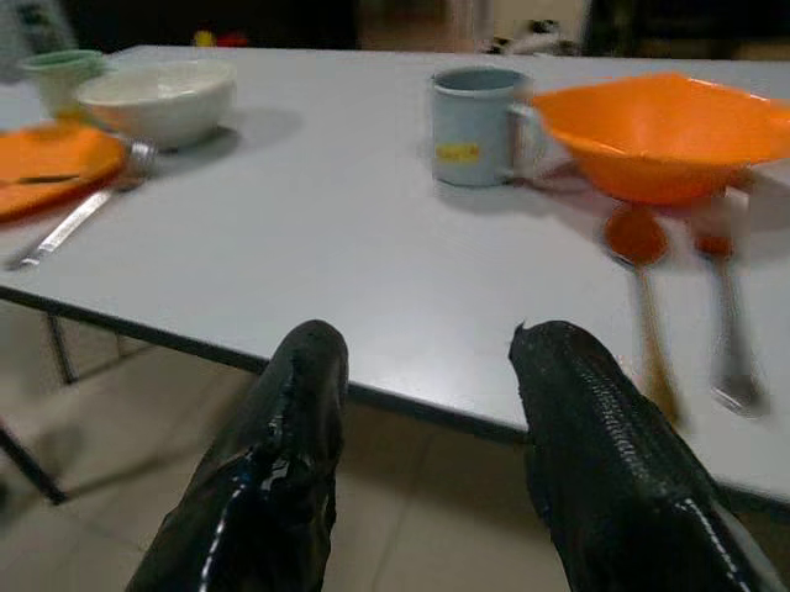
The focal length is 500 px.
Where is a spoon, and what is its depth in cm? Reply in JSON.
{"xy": [635, 237], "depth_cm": 33.9}
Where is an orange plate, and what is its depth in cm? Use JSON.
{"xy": [51, 148], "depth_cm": 53.4}
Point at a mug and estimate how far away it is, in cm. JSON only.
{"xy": [489, 138], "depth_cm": 39.1}
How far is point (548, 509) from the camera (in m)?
0.073
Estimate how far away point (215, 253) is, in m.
0.368
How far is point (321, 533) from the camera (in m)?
0.070
